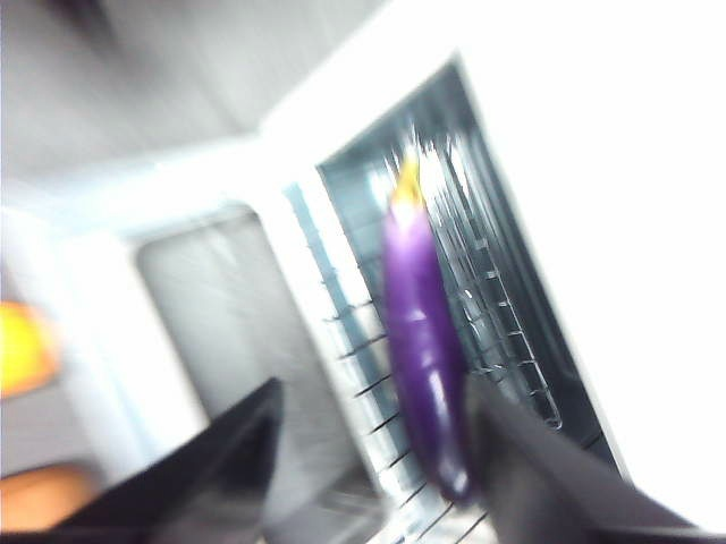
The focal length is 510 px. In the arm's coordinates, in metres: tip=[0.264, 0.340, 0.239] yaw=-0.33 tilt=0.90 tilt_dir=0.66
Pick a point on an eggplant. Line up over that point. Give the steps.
Eggplant: at (427, 356)
Spot straight below the gripper: (151, 424)
Offset right in the image ~ 0.108 m
Offset up in the image ~ 0.035 m
Image right, in the arm's axes = (cos(yaw), sin(yaw)) = (cos(-0.33), sin(-0.33)) = (0.946, -0.324)
Image up, in the arm's axes = (-sin(yaw), cos(yaw)) = (0.324, 0.946)
Move = offset right * image right + offset up * image up = 0.108 * (0.946, -0.324) + 0.035 * (0.324, 0.946) = (0.114, -0.002) m
Goal = tip + move = (0.264, 0.340) + (0.114, -0.002) = (0.378, 0.338) m
Distance to move = sqrt(0.114**2 + (-0.002)**2) = 0.114 m
Lined up before moving (within 0.02 m)? 0.114 >= 0.02, so no
